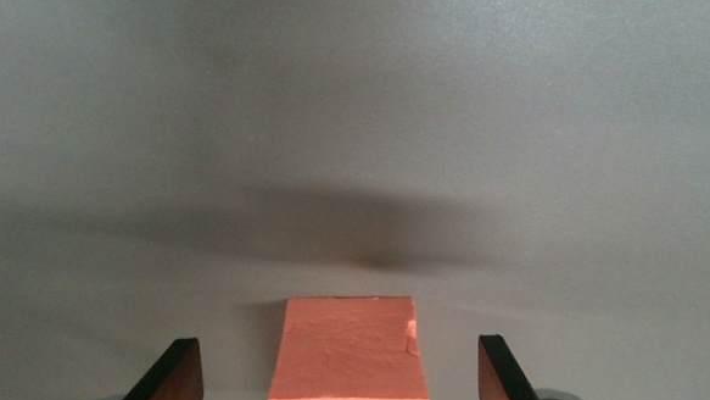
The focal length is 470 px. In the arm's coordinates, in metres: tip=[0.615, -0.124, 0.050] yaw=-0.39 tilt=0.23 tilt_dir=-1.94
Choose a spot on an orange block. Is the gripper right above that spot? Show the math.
Orange block: at (348, 395)
Where the gripper would land: (346, 265)
Gap right in the picture ≈ 0.002 m
Gap up in the picture ≈ -0.019 m
Picture right, in the arm's axes = (cos(yaw), sin(yaw)) = (cos(-0.39), sin(-0.39)) = (0.925, -0.380)
Picture up, in the arm's axes = (-sin(yaw), cos(yaw)) = (0.380, 0.925)
Move = gap right × picture right + gap up × picture up = 0.002 × (0.925, -0.380) + (-0.019) × (0.380, 0.925) = (-0.005, -0.018) m
New position = tip + move = (0.615, -0.124) + (-0.005, -0.018) = (0.610, -0.142) m
Length of the move = √((-0.005)² + (-0.018)²) = 0.019 m
Lined up (within 0.02 m)? 0.019 < 0.02, so yes
